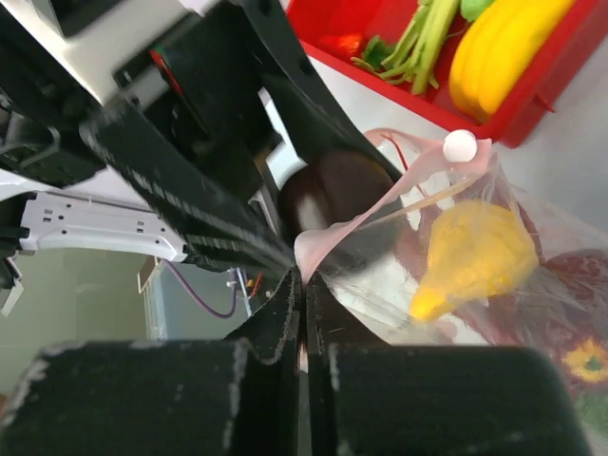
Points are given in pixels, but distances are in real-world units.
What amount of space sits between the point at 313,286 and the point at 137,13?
5.53 inches

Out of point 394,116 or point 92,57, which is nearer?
point 92,57

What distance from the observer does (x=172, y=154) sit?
0.161 metres

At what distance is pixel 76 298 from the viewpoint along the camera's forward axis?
215.6cm

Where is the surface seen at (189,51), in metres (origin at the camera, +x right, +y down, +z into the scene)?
(-0.055, -0.083, 0.171)

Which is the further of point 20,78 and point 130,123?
point 20,78

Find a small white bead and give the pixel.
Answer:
(461, 144)

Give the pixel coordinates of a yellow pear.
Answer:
(470, 256)

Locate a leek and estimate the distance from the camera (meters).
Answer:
(427, 33), 0.414 meters

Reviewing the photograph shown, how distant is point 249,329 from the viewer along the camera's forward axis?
3.38 inches

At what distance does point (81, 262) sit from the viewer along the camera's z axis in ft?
7.695

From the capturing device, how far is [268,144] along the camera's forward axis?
0.765 ft

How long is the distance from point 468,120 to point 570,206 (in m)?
0.120

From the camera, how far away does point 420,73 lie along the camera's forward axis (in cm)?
42.7

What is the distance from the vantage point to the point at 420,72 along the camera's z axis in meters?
0.427

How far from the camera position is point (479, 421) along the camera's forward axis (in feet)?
0.100

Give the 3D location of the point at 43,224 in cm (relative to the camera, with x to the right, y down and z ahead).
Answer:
(-31.4, -0.7, 43.5)

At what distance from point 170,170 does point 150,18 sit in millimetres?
68

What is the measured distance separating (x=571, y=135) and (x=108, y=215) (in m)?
0.516

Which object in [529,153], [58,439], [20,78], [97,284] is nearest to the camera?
[58,439]
